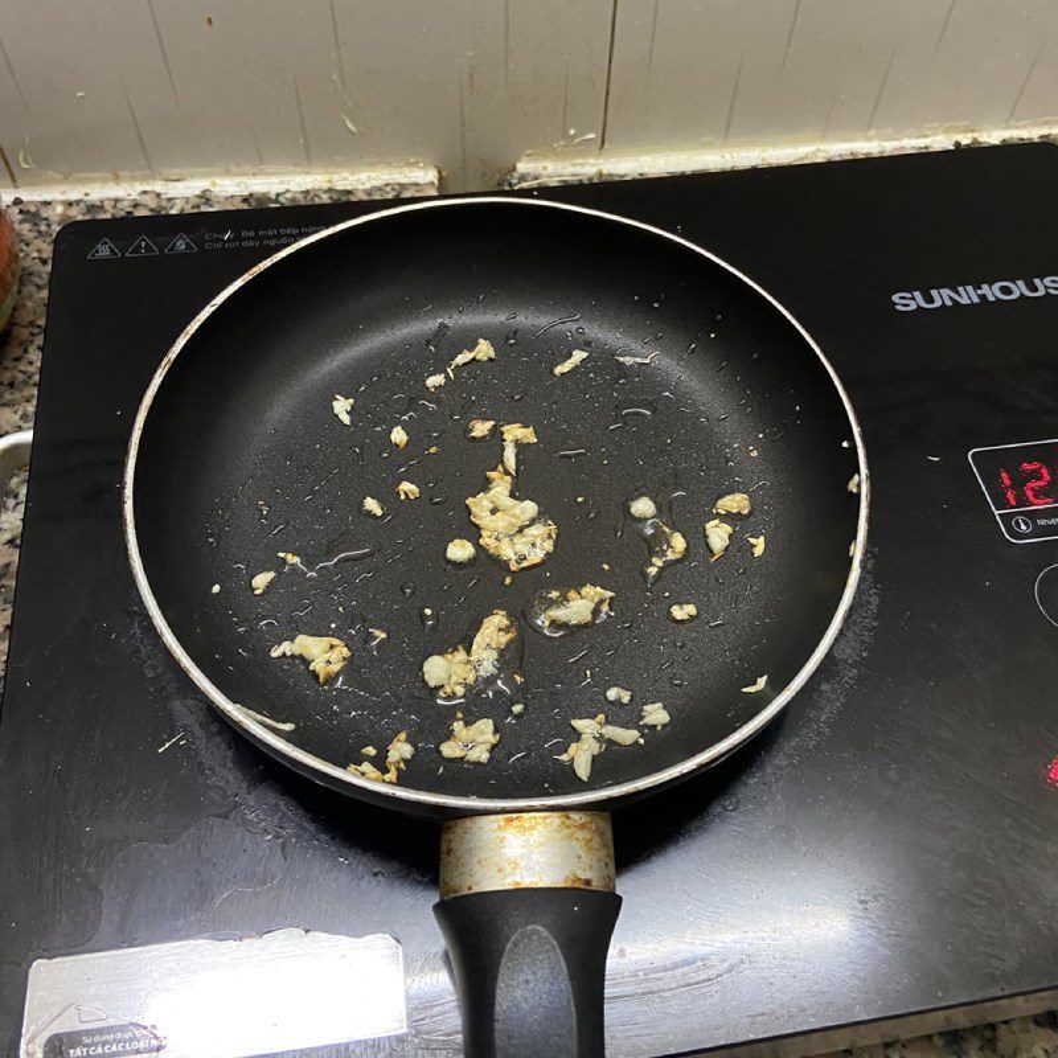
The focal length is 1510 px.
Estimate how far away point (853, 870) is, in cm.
47.8
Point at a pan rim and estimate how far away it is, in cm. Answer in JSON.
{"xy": [450, 798], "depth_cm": 43.9}
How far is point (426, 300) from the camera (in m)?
0.603
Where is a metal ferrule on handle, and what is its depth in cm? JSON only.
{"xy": [527, 853], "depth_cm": 43.3}
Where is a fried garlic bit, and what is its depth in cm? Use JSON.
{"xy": [511, 524], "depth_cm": 54.7}
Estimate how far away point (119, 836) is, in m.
0.477
